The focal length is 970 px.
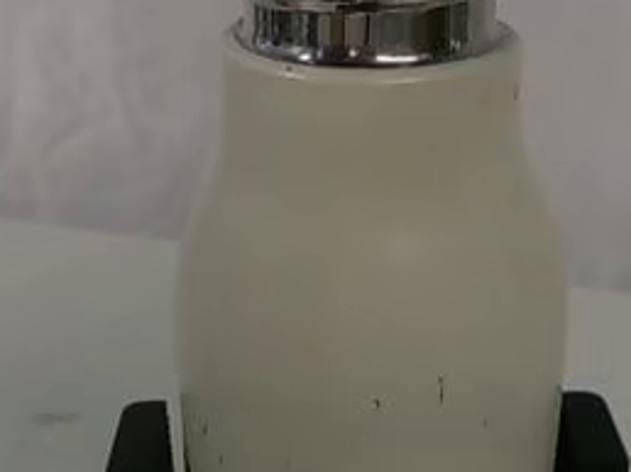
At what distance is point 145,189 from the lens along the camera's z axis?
617 millimetres

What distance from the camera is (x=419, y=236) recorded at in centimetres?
13.8

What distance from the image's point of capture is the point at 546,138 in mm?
526

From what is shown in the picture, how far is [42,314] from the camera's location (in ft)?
1.573

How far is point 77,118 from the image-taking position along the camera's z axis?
61.0 centimetres

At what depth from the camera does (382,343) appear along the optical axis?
14.0 cm

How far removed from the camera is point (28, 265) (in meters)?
0.526

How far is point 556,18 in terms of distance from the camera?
0.497 m
